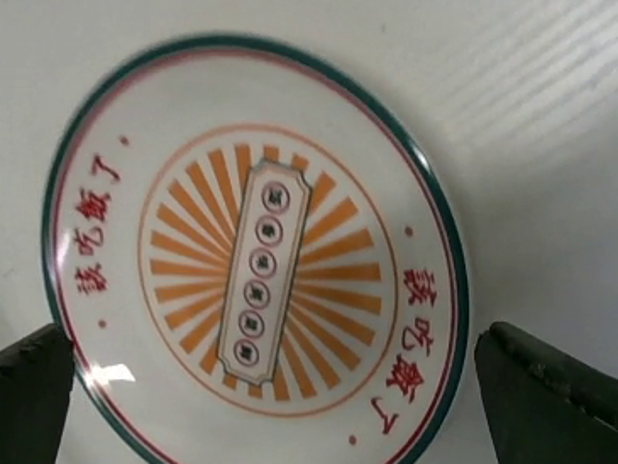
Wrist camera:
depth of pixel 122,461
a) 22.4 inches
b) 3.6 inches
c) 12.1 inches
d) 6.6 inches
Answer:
c
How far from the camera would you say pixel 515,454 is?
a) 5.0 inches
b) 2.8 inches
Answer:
a
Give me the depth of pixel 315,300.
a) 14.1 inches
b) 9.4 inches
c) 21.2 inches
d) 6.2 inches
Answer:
b
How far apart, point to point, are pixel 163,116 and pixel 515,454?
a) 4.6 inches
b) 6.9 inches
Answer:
b
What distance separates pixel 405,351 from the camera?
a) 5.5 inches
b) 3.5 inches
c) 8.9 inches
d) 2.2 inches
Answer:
c
